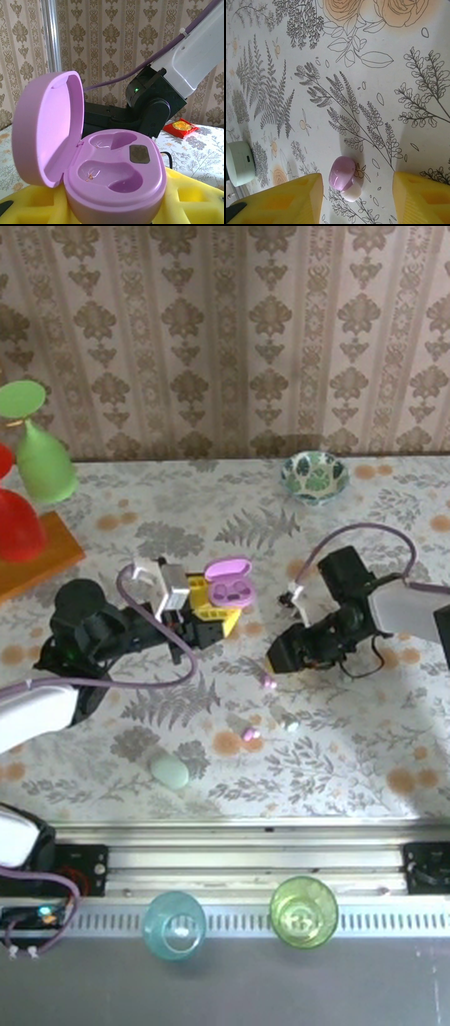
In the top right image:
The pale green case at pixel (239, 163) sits 9.1 inches from the camera.
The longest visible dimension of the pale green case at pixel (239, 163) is 2.3 inches.
